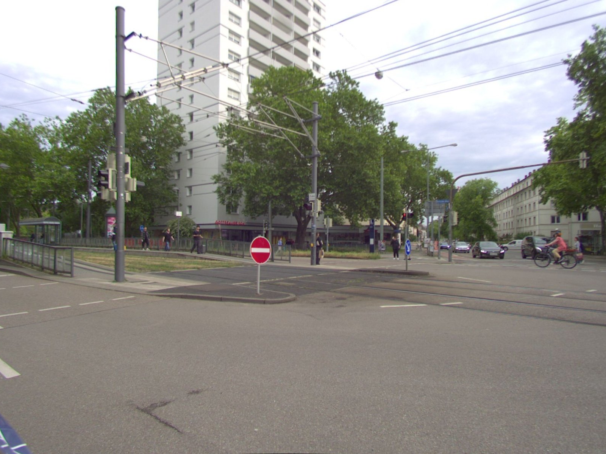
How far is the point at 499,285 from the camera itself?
1126 centimetres

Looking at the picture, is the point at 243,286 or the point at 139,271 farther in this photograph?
the point at 139,271

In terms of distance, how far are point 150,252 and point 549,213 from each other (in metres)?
78.2

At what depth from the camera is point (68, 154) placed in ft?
173

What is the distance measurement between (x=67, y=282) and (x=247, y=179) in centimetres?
2686

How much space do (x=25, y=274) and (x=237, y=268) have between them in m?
7.80

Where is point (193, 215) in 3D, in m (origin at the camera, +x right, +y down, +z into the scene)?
(-16.29, -1.66, 55.58)

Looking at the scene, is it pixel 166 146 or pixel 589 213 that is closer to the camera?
pixel 166 146

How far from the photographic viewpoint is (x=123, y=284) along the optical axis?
10.4 metres

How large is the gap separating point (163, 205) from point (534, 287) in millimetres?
48935

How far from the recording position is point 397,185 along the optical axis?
131 feet

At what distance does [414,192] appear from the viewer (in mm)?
59307

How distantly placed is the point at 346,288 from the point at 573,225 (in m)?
73.1

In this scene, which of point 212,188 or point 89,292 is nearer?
point 89,292

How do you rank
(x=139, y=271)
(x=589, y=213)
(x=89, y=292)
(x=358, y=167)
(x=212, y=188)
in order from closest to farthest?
(x=89, y=292)
(x=139, y=271)
(x=358, y=167)
(x=212, y=188)
(x=589, y=213)

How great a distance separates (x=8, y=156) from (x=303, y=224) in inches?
1677

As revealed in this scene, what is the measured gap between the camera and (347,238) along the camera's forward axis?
72.8 metres

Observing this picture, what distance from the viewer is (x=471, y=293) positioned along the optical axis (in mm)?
9397

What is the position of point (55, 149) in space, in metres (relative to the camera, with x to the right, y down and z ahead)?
(-35.72, -10.87, 53.07)

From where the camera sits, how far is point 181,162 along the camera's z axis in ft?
190

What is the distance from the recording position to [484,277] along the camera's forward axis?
44.1 ft

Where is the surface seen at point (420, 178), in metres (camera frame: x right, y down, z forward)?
(17.91, -7.20, 58.77)

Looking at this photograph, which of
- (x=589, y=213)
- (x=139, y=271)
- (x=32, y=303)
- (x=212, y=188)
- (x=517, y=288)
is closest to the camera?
(x=32, y=303)
